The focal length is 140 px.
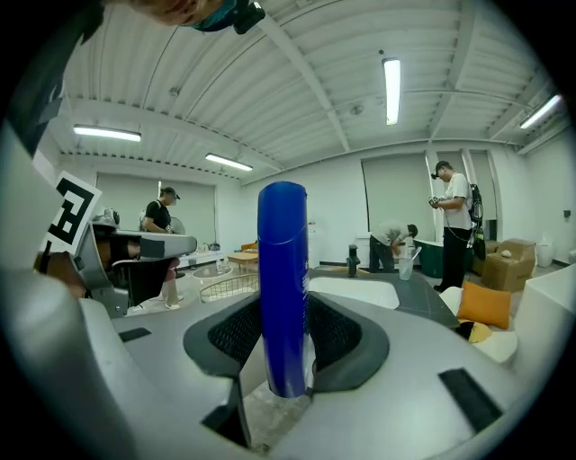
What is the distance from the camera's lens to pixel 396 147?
7.126 feet

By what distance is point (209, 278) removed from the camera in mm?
1467

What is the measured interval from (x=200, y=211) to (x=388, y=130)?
499.0 cm

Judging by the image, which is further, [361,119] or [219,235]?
[219,235]

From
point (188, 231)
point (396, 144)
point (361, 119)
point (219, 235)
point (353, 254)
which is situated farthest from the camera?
point (219, 235)

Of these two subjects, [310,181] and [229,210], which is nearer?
[310,181]

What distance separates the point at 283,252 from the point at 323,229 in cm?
319.2

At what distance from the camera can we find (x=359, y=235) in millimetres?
2287

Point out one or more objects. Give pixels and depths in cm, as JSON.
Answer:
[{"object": "blue bottle", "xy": [283, 287], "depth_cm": 7.8}]

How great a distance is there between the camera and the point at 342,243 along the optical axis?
2.929 meters

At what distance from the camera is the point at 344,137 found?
2123 mm

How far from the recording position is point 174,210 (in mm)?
2955

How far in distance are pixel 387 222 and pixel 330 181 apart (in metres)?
1.680

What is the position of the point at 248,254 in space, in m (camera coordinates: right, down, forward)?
(-0.851, 0.581, 2.821)

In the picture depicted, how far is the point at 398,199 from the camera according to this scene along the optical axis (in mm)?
2285

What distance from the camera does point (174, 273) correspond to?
0.150 meters

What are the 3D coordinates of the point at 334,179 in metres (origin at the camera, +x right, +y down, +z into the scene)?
(1.064, -1.129, 2.952)

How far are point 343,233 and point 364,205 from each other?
755 millimetres
